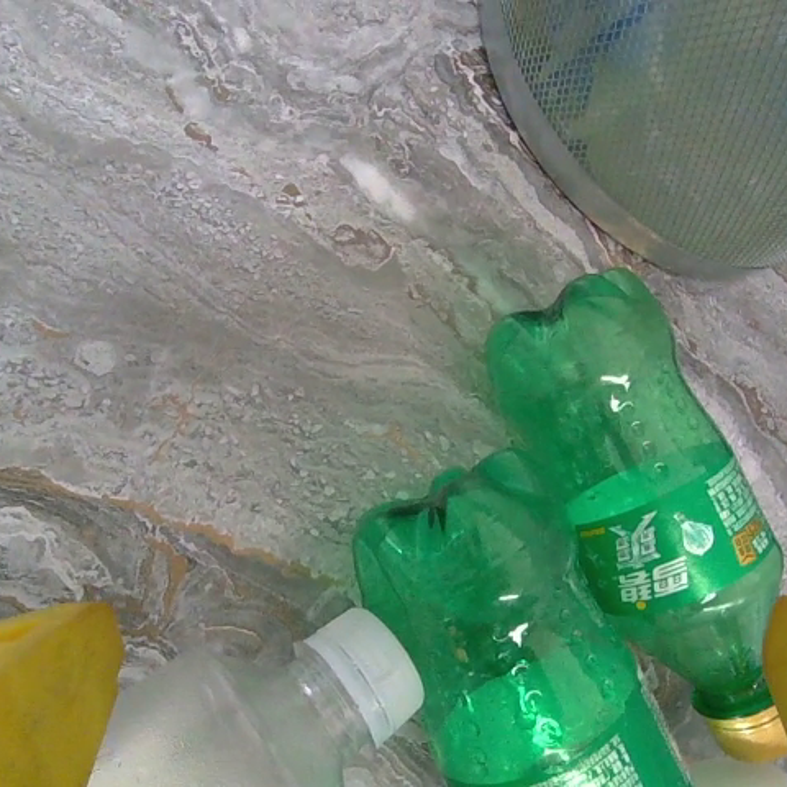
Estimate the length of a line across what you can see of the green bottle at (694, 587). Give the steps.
Physical span ≈ 15.5 cm
Edges: (553, 304), (778, 754)
Apparent span = √((778 - 553)² + (754 - 304)²) = 503 px
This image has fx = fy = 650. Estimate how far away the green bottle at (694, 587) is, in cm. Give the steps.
Distance from the camera = focal length × physical span / apparent span = 650 × 15.5 / 503 = 20.0 cm
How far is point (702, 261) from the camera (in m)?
0.28
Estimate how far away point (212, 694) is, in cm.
12.5
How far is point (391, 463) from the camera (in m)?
0.21
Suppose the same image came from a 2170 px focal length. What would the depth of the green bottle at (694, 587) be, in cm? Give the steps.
Distance from the camera = focal length × physical span / apparent span = 2170 × 15.5 / 503 = 66.9 cm
